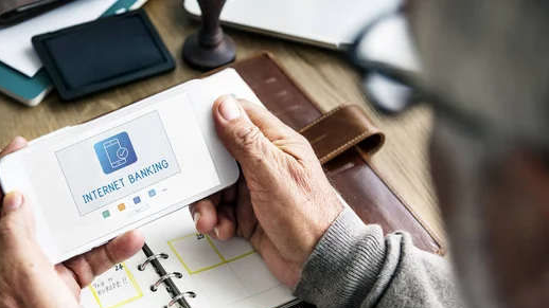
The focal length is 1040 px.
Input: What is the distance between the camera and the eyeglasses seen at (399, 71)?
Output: 0.612 m
